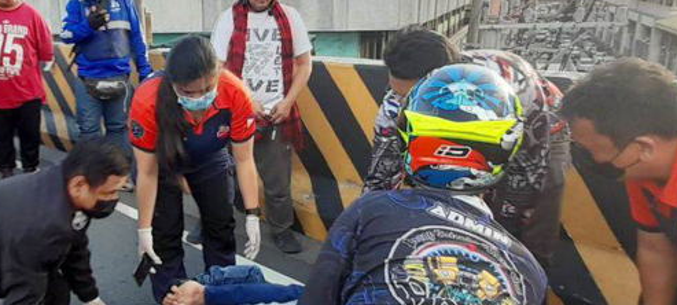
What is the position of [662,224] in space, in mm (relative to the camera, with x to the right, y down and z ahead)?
(1129, 268, 2597)

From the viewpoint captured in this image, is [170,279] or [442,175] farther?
[170,279]

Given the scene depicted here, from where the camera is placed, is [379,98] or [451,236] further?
[379,98]

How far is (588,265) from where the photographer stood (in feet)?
12.3

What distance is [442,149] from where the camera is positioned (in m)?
1.74

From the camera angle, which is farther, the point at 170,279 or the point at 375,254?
the point at 170,279

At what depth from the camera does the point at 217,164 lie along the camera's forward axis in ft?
11.6

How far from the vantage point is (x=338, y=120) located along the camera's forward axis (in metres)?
4.63

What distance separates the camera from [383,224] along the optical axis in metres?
1.73

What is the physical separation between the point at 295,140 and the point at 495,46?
16775mm

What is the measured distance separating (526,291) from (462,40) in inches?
957

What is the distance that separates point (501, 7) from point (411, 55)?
71.7 ft

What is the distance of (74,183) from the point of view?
7.31 ft

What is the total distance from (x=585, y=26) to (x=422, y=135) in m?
19.1

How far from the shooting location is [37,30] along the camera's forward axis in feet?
16.4

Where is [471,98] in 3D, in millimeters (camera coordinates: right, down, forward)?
(329, -140, 1781)

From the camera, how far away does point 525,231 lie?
3.45 metres

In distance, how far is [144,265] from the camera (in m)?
3.28

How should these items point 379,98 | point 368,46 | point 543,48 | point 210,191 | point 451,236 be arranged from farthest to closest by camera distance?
point 543,48 > point 368,46 > point 379,98 > point 210,191 > point 451,236

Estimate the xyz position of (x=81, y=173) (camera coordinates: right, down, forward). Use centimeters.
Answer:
(-96, 8, 220)

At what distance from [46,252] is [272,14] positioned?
260 cm

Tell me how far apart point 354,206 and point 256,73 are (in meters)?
2.76

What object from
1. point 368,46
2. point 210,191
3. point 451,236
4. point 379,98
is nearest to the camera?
point 451,236
